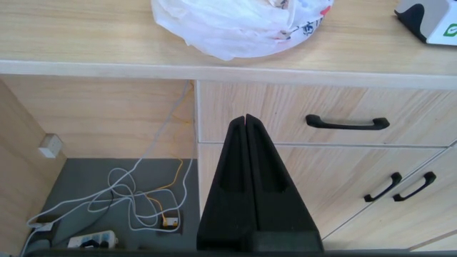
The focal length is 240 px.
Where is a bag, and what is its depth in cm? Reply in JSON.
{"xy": [245, 28], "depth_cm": 26.1}
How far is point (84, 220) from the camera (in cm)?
102.9
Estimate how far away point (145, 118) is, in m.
1.00
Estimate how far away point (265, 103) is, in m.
0.32
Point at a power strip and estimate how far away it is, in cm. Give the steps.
Location: (105, 235)
Edge pixels: (70, 239), (117, 239)
Size in the image = 117 − 70 = 47 px
True size ≈ 18.8 cm
Distance from the camera = focal length × true size / size in the image = 240 × 18.8 / 47 = 96.0 cm
